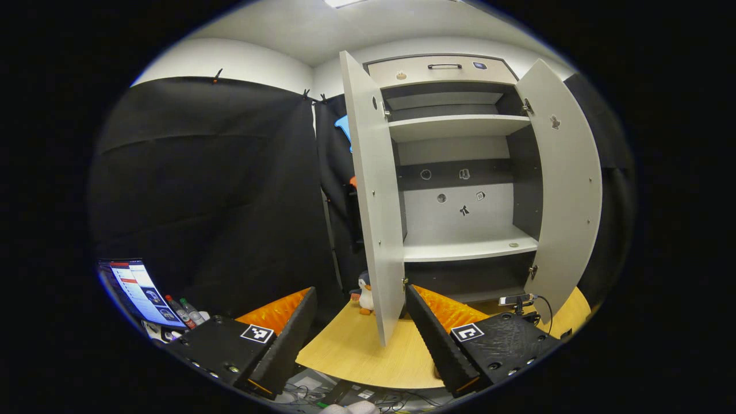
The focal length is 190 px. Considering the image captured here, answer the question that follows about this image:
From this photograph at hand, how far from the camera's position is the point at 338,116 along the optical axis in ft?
3.345

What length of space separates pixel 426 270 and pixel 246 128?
1071 mm

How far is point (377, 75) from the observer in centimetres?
42.4

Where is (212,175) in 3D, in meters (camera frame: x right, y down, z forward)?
(-0.608, -0.149, 0.520)

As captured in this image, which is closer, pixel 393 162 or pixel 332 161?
pixel 393 162

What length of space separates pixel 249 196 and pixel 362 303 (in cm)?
70.9

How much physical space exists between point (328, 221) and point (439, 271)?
0.752 metres

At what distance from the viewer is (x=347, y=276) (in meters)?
1.226

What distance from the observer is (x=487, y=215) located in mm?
637

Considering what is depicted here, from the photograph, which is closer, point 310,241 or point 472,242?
point 472,242

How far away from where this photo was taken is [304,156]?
95.9cm

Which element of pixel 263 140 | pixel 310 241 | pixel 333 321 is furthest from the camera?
pixel 310 241

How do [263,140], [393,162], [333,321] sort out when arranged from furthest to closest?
[263,140]
[333,321]
[393,162]

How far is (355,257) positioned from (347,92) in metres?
1.121

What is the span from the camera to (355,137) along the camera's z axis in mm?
252

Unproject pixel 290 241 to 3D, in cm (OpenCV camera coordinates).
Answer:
(-39.1, 18.6, 86.8)

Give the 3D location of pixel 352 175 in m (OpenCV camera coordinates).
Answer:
(-0.090, -0.227, 1.078)

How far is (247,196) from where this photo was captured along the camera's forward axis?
26.39 inches

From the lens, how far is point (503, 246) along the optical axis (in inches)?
17.49

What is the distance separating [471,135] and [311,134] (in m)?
0.872

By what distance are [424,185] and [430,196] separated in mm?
55

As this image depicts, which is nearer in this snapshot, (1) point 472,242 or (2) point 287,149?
(1) point 472,242

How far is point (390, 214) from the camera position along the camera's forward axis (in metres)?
0.389
